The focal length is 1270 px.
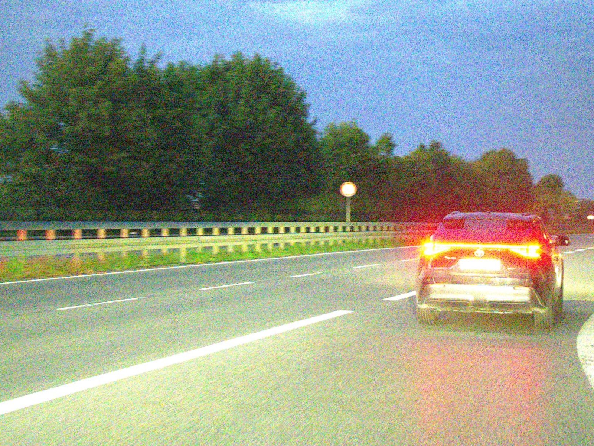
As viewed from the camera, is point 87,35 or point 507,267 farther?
point 87,35

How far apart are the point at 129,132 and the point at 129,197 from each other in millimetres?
4603

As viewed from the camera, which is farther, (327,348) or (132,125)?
(132,125)

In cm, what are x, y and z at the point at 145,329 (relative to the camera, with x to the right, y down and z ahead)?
(-184, 128, 1545)

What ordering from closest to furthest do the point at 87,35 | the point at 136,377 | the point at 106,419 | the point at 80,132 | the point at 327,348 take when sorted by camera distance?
the point at 106,419 → the point at 136,377 → the point at 327,348 → the point at 80,132 → the point at 87,35

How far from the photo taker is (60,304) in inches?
727

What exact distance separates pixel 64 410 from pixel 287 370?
3.14 meters

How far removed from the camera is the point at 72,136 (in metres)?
69.3

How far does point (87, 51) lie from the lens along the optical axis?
70894mm

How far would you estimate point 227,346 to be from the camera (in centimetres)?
1393

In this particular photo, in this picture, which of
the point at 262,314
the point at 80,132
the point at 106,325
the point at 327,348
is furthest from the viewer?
the point at 80,132

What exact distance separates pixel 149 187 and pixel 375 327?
61550mm

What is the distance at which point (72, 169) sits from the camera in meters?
69.1

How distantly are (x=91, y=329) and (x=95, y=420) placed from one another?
6.36 m

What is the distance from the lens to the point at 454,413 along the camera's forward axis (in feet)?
31.7

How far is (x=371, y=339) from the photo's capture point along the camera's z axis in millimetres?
15052

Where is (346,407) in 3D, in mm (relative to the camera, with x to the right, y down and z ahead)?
(387, 1415, 9852)

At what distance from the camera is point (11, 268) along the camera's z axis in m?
25.6

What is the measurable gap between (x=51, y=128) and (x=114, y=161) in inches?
149

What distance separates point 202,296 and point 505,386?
10.2 m

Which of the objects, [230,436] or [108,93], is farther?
[108,93]

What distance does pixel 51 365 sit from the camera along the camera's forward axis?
38.7 feet

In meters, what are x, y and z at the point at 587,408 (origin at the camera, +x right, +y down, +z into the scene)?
(2.30, 1.46, 10.08)
